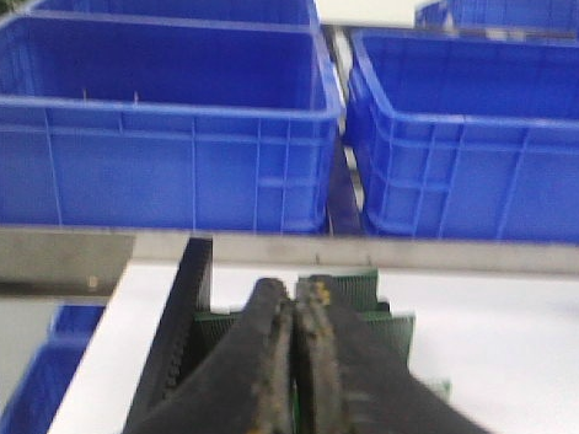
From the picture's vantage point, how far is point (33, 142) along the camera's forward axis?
0.58 m

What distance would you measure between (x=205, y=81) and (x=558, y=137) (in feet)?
1.60

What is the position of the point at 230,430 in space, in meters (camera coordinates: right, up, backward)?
(-0.007, -0.024, -0.069)

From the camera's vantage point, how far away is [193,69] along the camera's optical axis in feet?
2.81

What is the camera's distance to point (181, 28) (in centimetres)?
82.6

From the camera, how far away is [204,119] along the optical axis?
573 millimetres

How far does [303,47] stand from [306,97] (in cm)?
7.1

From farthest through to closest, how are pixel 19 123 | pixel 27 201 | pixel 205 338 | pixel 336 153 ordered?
pixel 336 153, pixel 27 201, pixel 19 123, pixel 205 338

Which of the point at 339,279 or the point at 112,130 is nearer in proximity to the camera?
the point at 339,279

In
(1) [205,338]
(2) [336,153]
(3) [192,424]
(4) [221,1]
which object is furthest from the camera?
(4) [221,1]

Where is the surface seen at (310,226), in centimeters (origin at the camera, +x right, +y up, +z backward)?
(2.3, -1.1, -65.3)

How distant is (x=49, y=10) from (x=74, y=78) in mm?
179

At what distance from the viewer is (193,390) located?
8.1cm

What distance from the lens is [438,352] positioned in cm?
53.8

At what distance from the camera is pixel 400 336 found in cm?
41.5

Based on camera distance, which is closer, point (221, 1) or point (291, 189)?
point (291, 189)

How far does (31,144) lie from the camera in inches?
23.00

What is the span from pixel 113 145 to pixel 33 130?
2.93 inches

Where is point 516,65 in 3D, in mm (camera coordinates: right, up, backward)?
(332, 221, -871)

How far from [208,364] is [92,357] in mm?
448

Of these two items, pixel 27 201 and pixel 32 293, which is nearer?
pixel 27 201

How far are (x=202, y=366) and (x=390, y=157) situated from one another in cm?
53.8

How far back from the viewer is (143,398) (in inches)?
12.92
